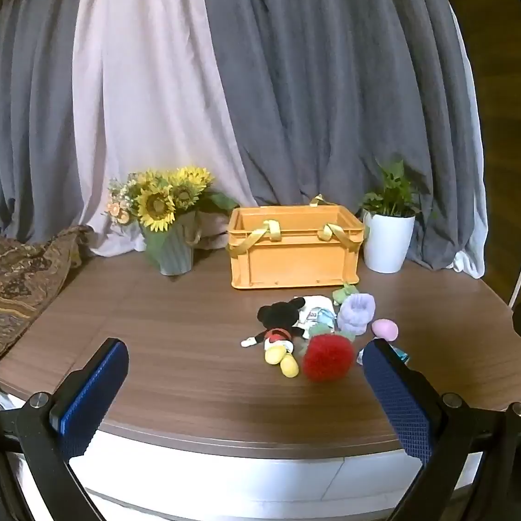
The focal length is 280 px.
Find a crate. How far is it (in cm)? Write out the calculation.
Location: (278, 247)
Edge pixels: (228, 248), (360, 244)
Apparent span = √((360 - 228)² + (248 - 244)²) = 132 px
Real span ≈ 28.1 cm
Depth = focal length × real span / apparent span = 280 × 28.1 / 132 = 59.6 cm
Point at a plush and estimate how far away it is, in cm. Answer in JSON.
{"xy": [329, 357], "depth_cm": 37.1}
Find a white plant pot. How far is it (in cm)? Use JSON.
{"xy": [388, 240], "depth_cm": 62.0}
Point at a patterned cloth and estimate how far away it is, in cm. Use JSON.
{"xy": [6, 284], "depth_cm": 62.1}
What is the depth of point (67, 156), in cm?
75.9
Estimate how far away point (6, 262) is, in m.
0.73
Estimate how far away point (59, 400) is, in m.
0.06
